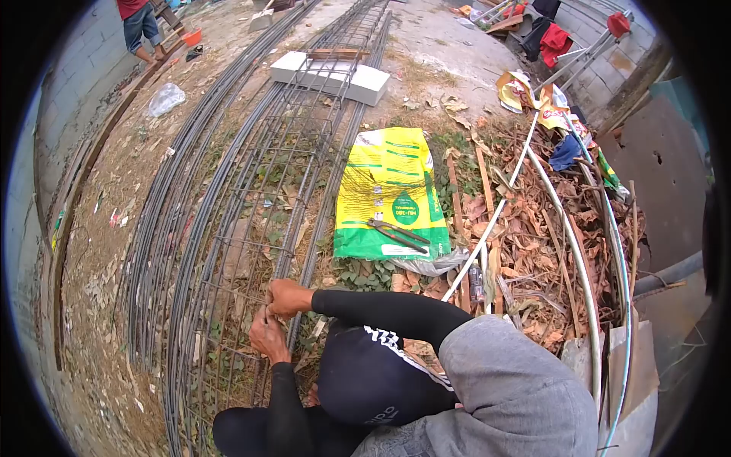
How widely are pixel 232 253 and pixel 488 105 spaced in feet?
4.705

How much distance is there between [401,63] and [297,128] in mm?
763

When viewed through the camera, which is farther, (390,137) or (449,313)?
(390,137)

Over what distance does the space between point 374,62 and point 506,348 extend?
1389mm

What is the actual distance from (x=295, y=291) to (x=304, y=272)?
0.297 meters

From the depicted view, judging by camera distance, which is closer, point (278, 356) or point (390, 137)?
point (278, 356)

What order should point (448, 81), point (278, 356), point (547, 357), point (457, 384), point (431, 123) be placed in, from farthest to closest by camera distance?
point (448, 81) → point (431, 123) → point (278, 356) → point (457, 384) → point (547, 357)

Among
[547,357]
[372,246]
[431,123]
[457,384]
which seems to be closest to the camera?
[547,357]

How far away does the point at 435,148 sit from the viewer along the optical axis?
0.871 metres

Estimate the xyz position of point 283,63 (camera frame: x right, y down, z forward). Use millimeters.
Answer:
(-373, -828, 808)

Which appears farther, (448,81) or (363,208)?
(448,81)

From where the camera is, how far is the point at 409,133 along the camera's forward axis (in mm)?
771

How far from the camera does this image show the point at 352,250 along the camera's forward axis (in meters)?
0.703

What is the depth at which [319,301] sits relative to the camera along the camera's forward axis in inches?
16.04

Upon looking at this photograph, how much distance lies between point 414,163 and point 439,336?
25.10 inches

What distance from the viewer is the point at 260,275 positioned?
0.704m

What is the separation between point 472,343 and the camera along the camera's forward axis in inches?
10.03

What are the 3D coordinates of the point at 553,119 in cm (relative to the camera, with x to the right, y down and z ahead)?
(105.2, -67.8, 83.4)

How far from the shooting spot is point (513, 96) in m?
0.971

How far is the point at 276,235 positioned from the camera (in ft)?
2.367

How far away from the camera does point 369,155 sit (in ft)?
2.473

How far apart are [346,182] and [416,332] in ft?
1.664

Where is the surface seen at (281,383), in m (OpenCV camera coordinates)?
(-0.166, 0.288, 0.391)
